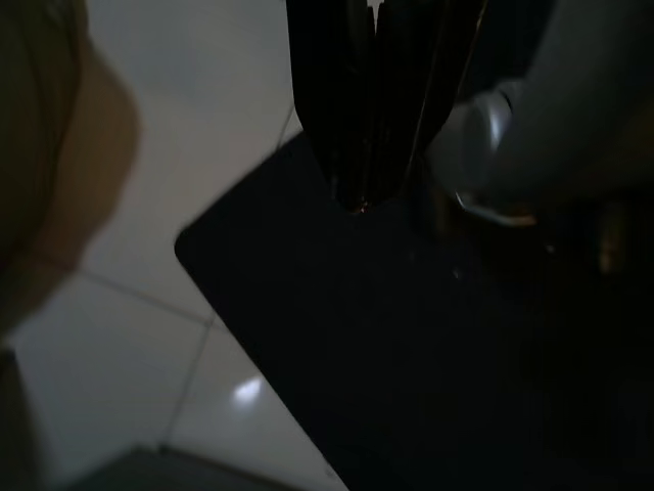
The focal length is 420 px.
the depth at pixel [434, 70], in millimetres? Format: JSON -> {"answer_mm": 68}
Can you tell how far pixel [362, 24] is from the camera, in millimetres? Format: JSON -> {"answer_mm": 66}
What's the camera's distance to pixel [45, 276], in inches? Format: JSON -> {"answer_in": 32.2}
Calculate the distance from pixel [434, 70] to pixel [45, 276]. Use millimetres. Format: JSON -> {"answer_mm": 952}
